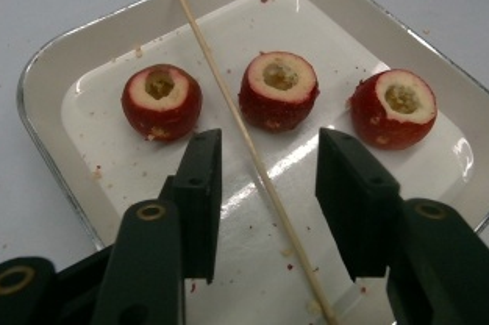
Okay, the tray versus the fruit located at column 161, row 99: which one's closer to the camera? The fruit
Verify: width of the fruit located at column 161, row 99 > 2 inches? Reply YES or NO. NO
